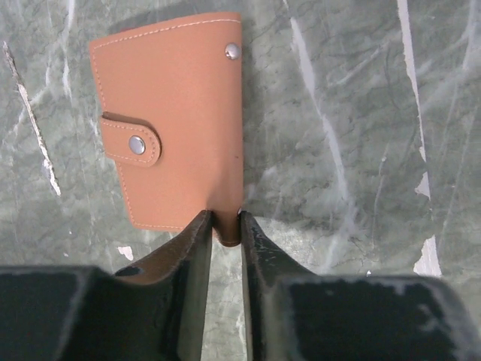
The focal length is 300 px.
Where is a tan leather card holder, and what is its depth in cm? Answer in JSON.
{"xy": [167, 78], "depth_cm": 13.3}
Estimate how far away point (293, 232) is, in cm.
15.3
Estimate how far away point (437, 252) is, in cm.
13.0
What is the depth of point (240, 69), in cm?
12.9
